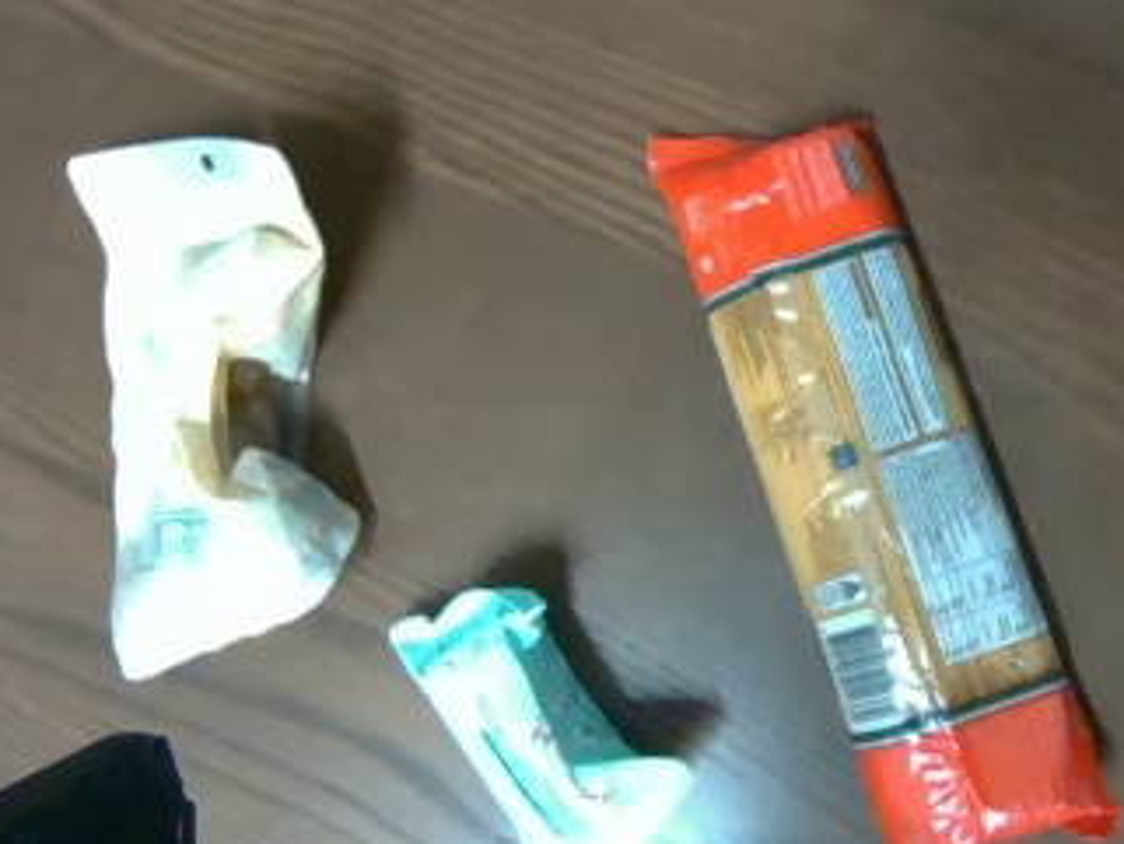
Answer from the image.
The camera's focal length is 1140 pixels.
[request] An arm moving in from the image's left side grabs the first object it reaches horizontally. Which is it, the teal wrapper located at (530, 733) or the orange pasta pack?
[reply] The teal wrapper.
[request] With y measured downward from the top of the image, whose center has the lower y number, the teal wrapper located at (530, 733) or the crumpled white wrapper located at (211, 400)?
[reply] The crumpled white wrapper.
[request] Approaching the crumpled white wrapper located at (211, 400) to sweep it apart from the orange pasta pack: come at it from the left or right, in camera terms?
[reply] Right.
[request] Sliding the teal wrapper located at (530, 733) straight sideways in the image until it meets the crumpled white wrapper located at (211, 400), which direction would it travel: left or right?
[reply] Left.
